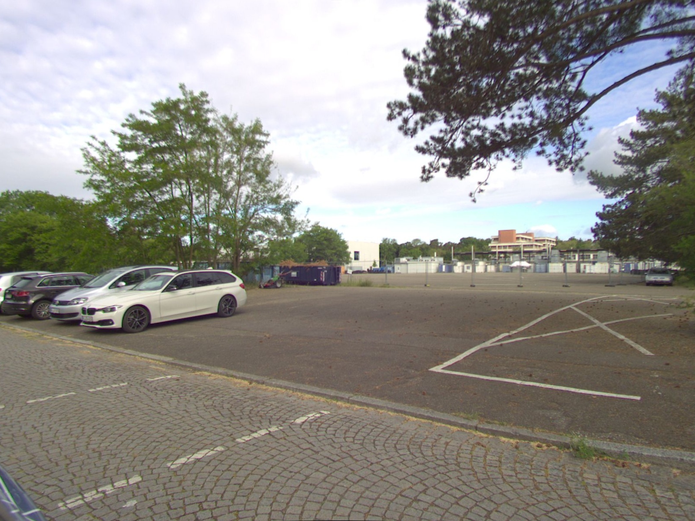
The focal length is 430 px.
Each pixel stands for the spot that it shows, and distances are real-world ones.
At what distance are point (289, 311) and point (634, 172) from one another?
41.6 m

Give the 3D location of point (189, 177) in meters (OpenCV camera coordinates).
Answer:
(-7.50, -3.81, 20.37)

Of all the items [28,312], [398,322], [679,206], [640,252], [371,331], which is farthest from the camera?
[640,252]

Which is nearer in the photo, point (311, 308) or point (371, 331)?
point (371, 331)

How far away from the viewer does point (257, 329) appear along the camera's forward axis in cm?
1063

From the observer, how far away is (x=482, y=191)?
39.3 ft

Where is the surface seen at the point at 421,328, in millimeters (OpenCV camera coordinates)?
(1737, 1552, 10309)

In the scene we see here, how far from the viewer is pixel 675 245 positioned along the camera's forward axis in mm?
37945

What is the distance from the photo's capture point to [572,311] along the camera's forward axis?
1252cm

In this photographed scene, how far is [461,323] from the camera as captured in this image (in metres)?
10.7

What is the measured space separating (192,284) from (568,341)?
9.30m

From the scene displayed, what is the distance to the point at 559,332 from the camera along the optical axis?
29.7 ft

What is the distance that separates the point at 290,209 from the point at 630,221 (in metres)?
31.0

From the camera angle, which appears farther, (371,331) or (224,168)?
(224,168)

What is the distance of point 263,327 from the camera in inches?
432

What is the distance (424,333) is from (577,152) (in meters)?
8.75

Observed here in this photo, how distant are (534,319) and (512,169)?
4070 millimetres

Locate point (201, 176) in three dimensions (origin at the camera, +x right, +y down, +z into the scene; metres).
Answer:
(-6.90, -3.83, 20.30)

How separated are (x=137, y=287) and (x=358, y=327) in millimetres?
6380

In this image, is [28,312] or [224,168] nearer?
[28,312]

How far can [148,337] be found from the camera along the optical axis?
9.89m

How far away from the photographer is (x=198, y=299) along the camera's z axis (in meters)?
11.9

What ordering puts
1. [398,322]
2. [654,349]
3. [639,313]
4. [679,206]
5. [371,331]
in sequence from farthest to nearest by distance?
1. [679,206]
2. [639,313]
3. [398,322]
4. [371,331]
5. [654,349]
